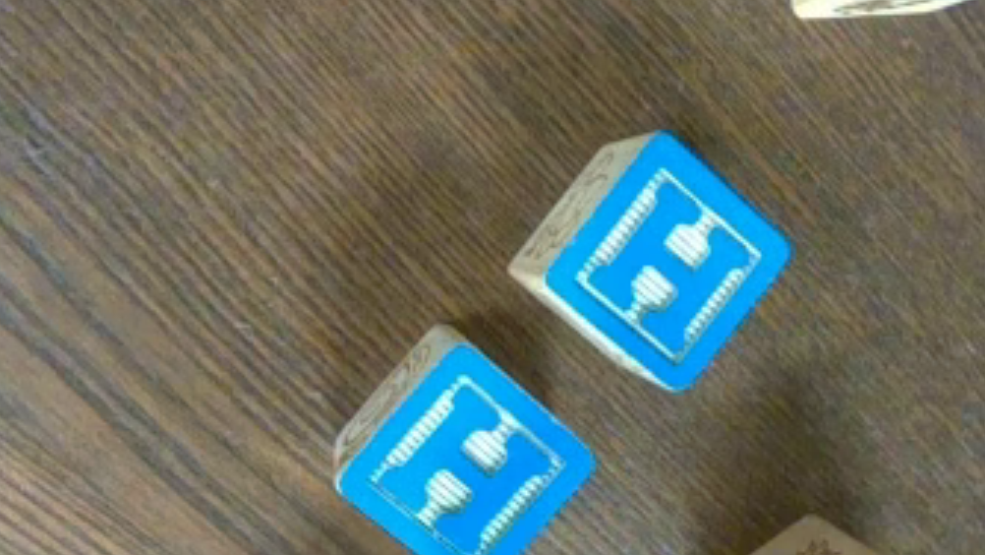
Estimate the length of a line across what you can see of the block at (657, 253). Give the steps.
Actual size ~ 3.1 cm
Edge pixels: (590, 337), (717, 178)
Apparent size = sqrt((717 - 590)**2 + (337 - 178)**2) = 203 px
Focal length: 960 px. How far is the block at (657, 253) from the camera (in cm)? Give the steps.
Distance from the camera = focal length * actual size / apparent size = 960 * 3.1 / 203 = 14.7 cm
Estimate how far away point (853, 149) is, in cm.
18.4
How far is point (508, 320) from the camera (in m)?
0.176
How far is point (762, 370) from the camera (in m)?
0.188
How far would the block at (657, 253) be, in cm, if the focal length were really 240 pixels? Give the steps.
Distance from the camera = focal length * actual size / apparent size = 240 * 3.1 / 203 = 3.7 cm
